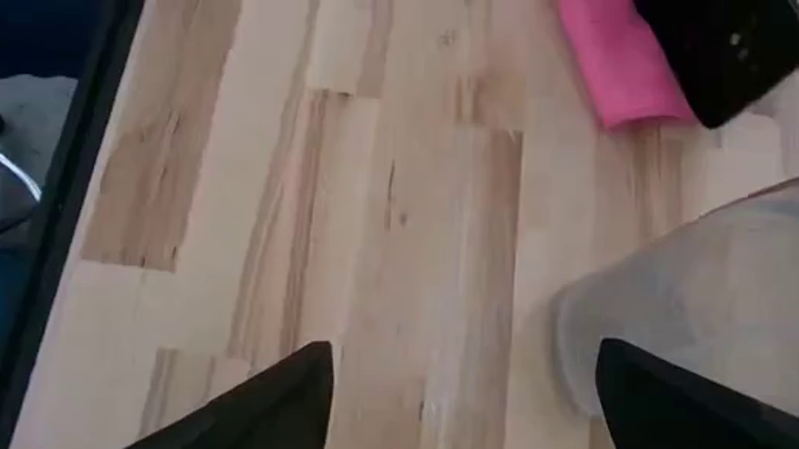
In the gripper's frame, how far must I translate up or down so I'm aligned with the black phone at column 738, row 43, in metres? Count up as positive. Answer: +0.082
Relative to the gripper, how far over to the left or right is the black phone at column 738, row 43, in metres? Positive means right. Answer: +0.169
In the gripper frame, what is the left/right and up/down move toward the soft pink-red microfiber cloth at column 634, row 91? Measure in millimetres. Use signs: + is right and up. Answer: +119, +56
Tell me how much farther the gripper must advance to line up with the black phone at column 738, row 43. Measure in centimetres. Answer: 21.8
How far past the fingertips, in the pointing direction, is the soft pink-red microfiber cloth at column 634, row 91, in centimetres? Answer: 23.2
